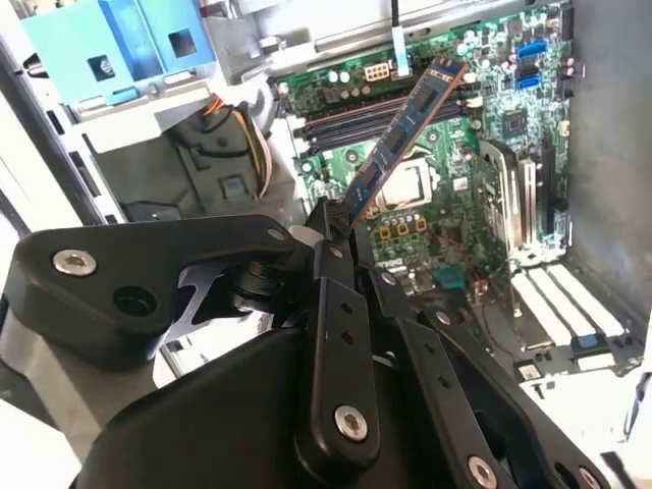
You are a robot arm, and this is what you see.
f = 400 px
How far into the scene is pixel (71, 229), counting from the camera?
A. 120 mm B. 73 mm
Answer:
B. 73 mm
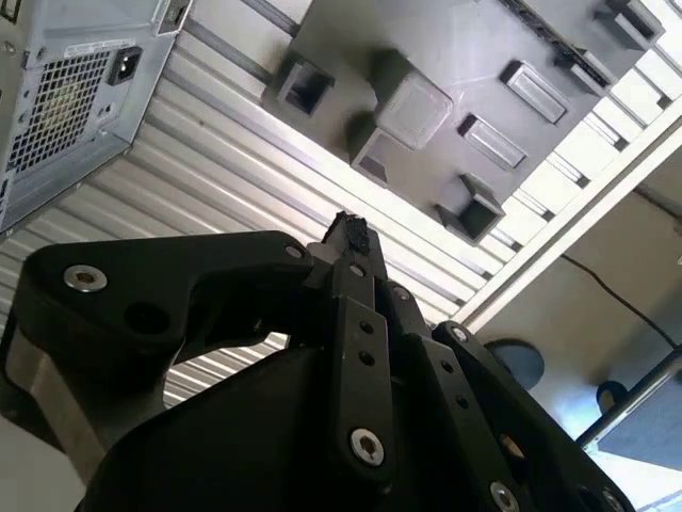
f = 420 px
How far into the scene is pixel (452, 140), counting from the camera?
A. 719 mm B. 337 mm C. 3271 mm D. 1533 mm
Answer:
B. 337 mm
